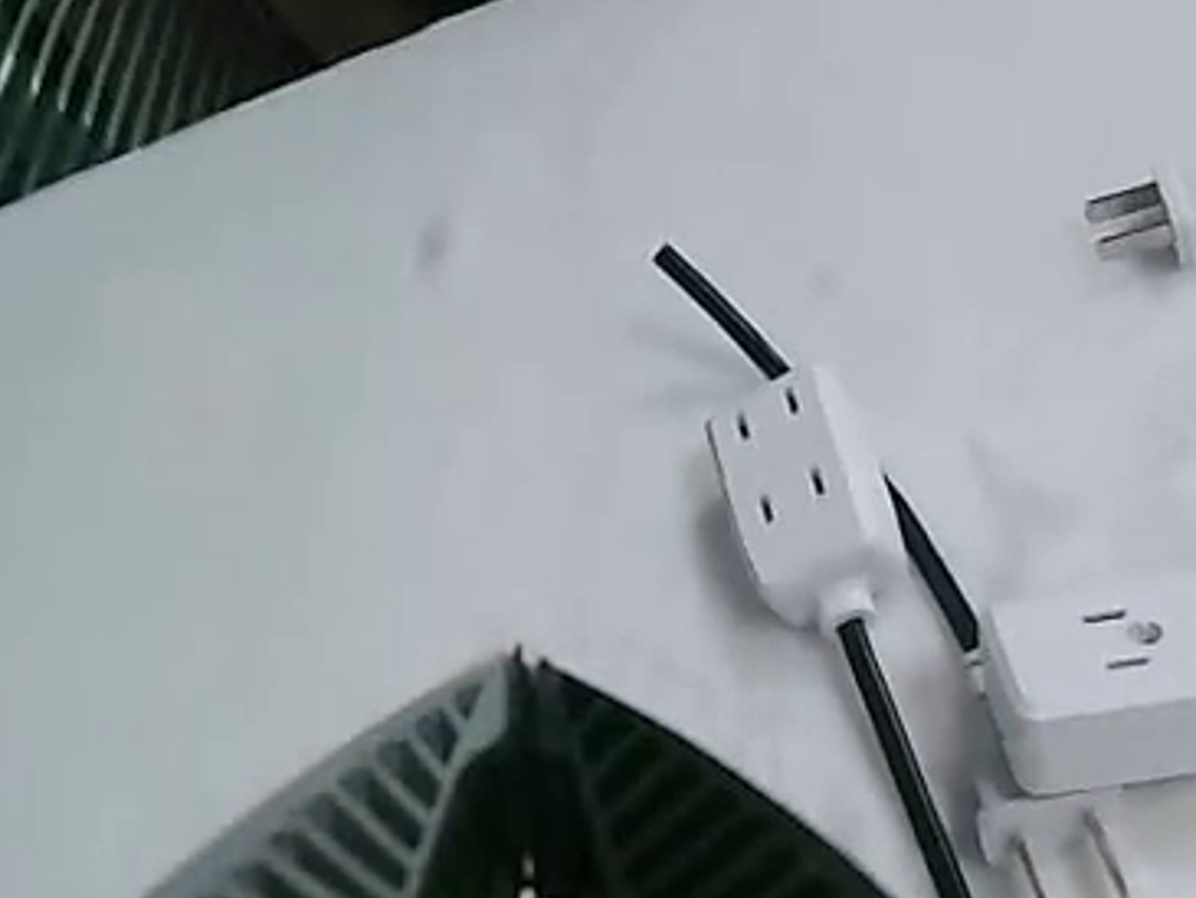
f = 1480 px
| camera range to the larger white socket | 239 millimetres. |
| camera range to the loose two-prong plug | 252 millimetres. |
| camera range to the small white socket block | 296 millimetres. |
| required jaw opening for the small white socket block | 31 millimetres. |
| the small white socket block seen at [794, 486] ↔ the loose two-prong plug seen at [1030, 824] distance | 79 millimetres. |
